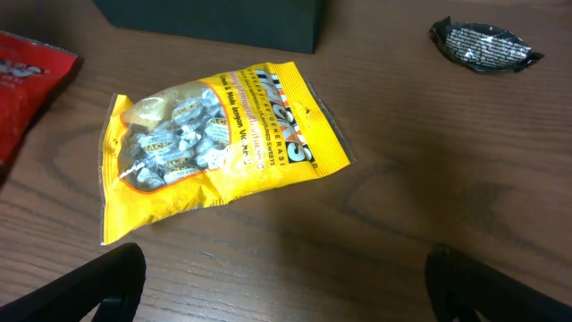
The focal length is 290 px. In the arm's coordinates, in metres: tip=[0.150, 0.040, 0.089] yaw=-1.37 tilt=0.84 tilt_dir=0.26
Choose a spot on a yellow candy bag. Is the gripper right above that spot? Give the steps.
Yellow candy bag: at (231, 137)
Where the gripper would land: (293, 276)
Error right in the picture ~ -0.038 m
Error up in the picture ~ 0.083 m
Picture right, in the arm's axes = (cos(yaw), sin(yaw)) = (cos(-1.37), sin(-1.37)) = (0.199, -0.980)
Picture up, in the arm's axes = (-sin(yaw), cos(yaw)) = (0.980, 0.199)
Move = error right * picture right + error up * picture up = -0.038 * (0.199, -0.980) + 0.083 * (0.980, 0.199) = (0.074, 0.054) m
Target = tip + move = (0.150, 0.040) + (0.074, 0.054) = (0.224, 0.094) m
Distance to move = sqrt(0.074**2 + 0.054**2) = 0.092 m
Lined up (within 0.02 m)? 0.092 >= 0.02, so no
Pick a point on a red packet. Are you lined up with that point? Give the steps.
Red packet: at (37, 63)
Where the gripper would land: (293, 276)
Error right in the picture ~ -0.218 m
Error up in the picture ~ 0.167 m
Picture right, in the arm's axes = (cos(yaw), sin(yaw)) = (cos(-1.37), sin(-1.37)) = (0.199, -0.980)
Picture up, in the arm's axes = (-sin(yaw), cos(yaw)) = (0.980, 0.199)
Move = error right * picture right + error up * picture up = -0.218 * (0.199, -0.980) + 0.167 * (0.980, 0.199) = (0.120, 0.247) m
Target = tip + move = (0.150, 0.040) + (0.120, 0.247) = (0.270, 0.287) m
Distance to move = sqrt(0.120**2 + 0.247**2) = 0.275 m
Lined up (within 0.02 m)? 0.275 >= 0.02, so no
